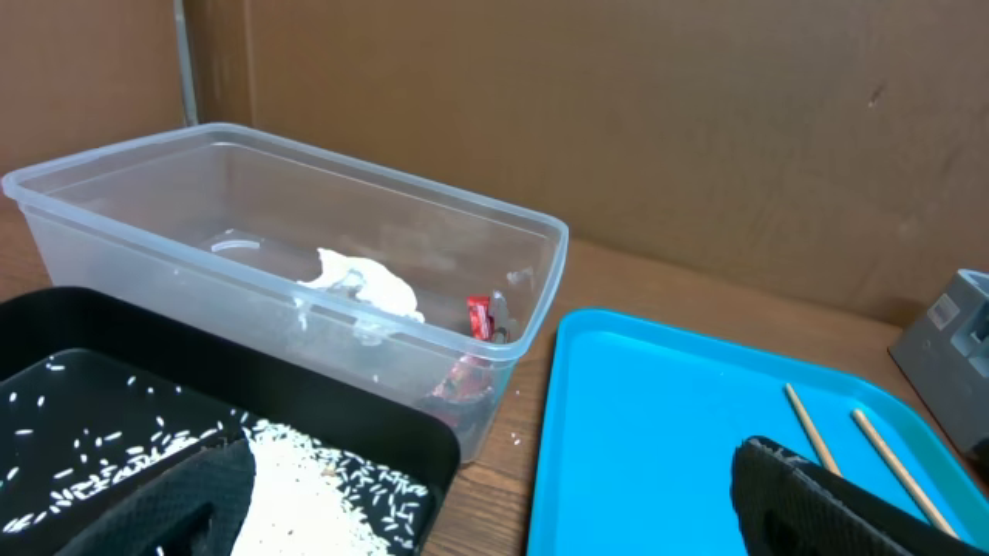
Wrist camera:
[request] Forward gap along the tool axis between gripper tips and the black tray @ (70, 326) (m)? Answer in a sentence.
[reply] For the fingertips to be even with the black tray, the arm must advance 0.186 m.
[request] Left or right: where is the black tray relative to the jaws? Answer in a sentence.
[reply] To grasp the black tray, the jaws have to slide left.
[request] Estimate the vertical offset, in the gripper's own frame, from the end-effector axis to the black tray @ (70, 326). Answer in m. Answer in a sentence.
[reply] For the arm to point straight at the black tray @ (70, 326), its up/down shift in the end effector's frame is 0.086 m down.
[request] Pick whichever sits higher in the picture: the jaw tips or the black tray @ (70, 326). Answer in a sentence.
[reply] The black tray @ (70, 326) is higher in the picture.
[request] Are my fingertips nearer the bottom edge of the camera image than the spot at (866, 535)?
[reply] No.
